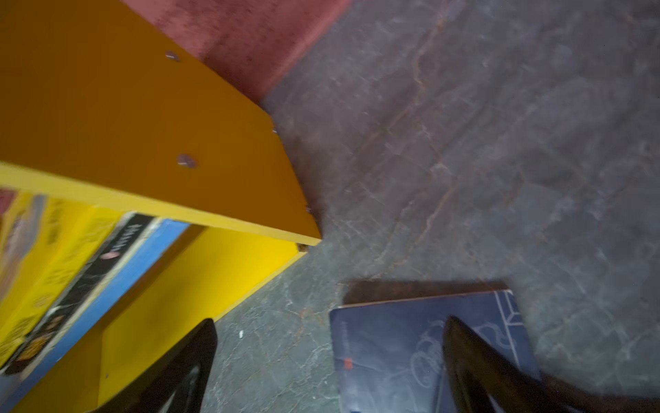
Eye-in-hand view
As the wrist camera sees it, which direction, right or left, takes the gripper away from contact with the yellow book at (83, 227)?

Right.

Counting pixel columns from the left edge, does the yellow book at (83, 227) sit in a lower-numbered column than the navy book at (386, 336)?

Yes.

